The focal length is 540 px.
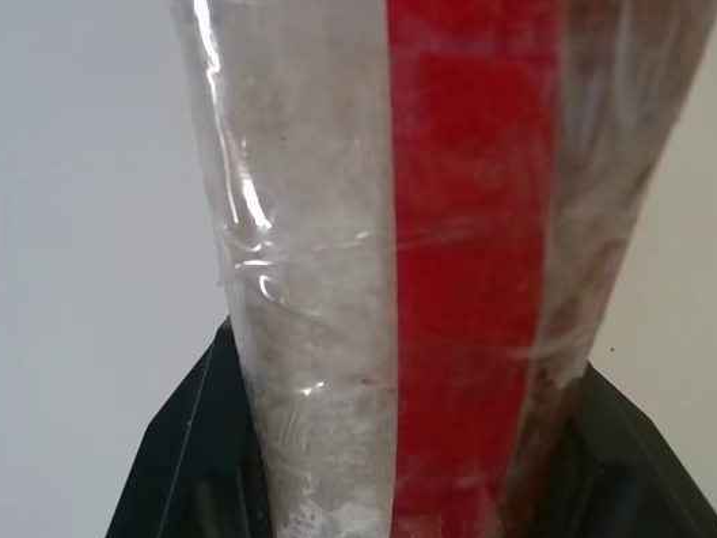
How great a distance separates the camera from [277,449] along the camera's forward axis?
0.07 meters

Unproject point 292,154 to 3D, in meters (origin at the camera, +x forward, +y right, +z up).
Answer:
(0.061, -0.008, 0.013)

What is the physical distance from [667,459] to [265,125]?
63 mm

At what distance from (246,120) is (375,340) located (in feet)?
0.10

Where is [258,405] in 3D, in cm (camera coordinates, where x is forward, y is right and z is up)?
(6.8, -1.3, -1.7)

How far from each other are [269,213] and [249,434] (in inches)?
1.05

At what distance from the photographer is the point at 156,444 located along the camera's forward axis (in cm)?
6.4

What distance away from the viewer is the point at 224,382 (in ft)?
0.23

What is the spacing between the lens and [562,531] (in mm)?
66

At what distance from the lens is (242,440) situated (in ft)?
0.20

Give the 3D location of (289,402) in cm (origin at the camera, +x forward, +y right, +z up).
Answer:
(6.6, -0.8, -1.7)

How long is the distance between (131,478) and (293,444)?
0.02 meters

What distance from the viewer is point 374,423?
65 millimetres

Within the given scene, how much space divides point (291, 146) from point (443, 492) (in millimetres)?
46

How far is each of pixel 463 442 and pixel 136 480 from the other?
0.128 feet

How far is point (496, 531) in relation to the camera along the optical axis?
70mm

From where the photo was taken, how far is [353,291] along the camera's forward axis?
0.203ft

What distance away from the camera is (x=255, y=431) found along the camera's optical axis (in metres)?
0.07
